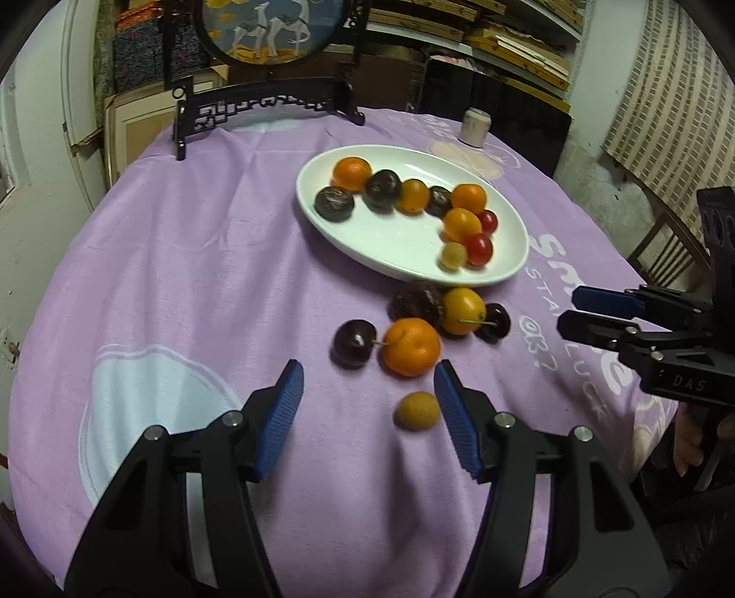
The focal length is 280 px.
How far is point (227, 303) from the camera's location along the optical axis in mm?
192

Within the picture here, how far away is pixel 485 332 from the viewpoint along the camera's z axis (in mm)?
209

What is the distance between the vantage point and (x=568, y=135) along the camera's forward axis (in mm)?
1217

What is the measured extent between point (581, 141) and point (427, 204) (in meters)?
1.688

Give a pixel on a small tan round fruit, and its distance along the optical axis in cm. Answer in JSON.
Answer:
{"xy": [417, 410], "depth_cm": 15.0}

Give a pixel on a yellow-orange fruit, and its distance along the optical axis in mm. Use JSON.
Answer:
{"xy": [464, 310], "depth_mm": 193}

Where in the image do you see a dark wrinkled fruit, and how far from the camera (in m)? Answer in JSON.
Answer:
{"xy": [417, 301], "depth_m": 0.191}

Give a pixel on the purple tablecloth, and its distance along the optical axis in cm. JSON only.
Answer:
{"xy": [183, 257], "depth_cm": 21.4}

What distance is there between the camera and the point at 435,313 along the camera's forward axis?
0.186 metres

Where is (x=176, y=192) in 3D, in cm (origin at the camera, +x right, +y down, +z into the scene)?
(-24.3, -12.7, 28.4)

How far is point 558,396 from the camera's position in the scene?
0.186 meters

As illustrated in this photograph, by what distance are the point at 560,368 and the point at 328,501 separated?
0.716 ft

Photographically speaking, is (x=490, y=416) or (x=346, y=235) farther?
(x=346, y=235)

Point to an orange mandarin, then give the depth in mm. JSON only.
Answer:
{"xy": [410, 347], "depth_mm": 168}

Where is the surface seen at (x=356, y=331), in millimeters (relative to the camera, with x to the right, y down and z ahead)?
(-7, 25, 172)

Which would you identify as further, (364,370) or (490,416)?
(364,370)

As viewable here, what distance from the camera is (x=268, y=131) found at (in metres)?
0.451

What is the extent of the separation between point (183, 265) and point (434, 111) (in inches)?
50.69

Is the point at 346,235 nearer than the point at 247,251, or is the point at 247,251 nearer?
the point at 247,251

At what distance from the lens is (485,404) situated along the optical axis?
0.279 feet

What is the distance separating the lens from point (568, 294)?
0.276m

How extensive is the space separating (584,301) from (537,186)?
0.425m
